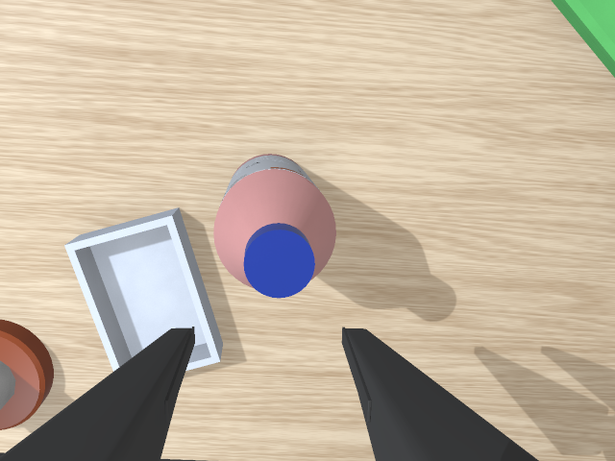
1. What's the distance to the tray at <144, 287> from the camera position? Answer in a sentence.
The camera's distance to the tray at <144, 287> comes out to 15.1 inches.
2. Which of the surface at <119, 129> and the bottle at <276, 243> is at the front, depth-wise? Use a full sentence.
From the camera's viewpoint, the closer of the surface at <119, 129> and the bottle at <276, 243> is the bottle at <276, 243>.
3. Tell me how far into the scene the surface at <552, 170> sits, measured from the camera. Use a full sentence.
Seen from the camera, the surface at <552, 170> lies at a depth of 15.6 inches.
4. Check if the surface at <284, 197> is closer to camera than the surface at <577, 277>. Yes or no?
yes
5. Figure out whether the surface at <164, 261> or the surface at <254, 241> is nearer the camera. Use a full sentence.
In the comparison between the surface at <254, 241> and the surface at <164, 261>, the closer to the camera is the surface at <254, 241>.
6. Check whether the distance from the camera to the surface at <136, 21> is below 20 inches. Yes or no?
yes
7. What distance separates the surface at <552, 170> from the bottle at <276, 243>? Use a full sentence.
The distance from the surface at <552, 170> to the bottle at <276, 243> is 11.1 inches.
